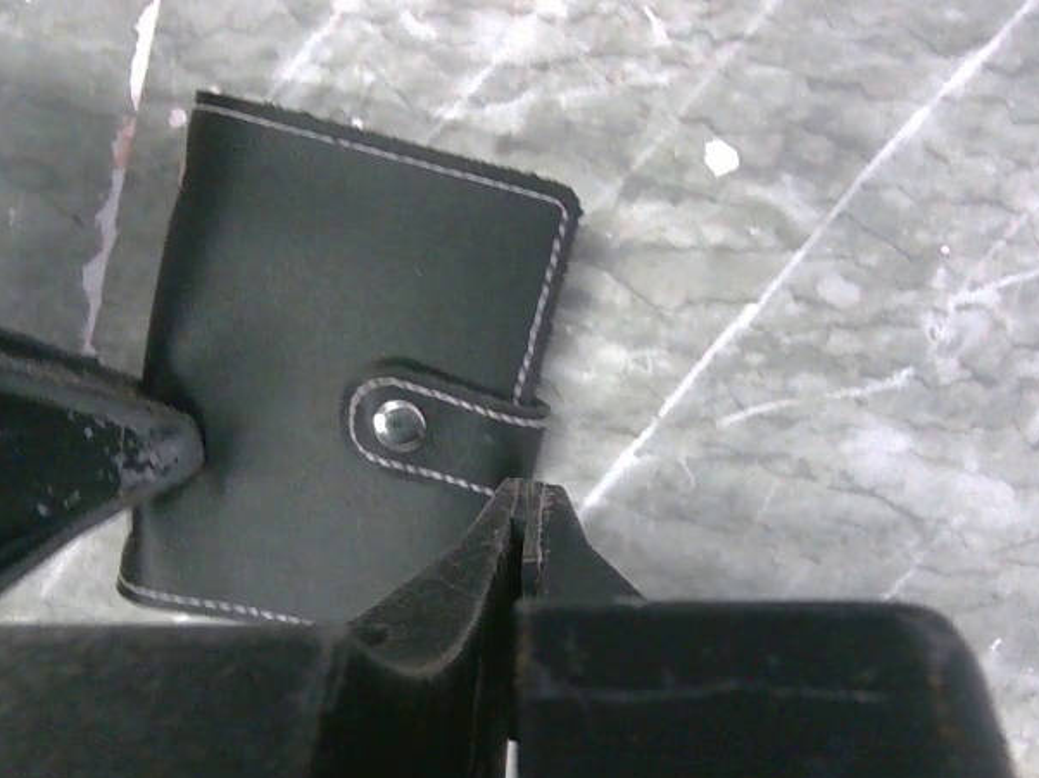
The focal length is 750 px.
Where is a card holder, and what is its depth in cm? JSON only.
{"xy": [365, 263], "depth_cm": 14.7}
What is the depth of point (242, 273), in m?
0.15
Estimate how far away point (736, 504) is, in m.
0.18
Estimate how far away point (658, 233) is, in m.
0.16
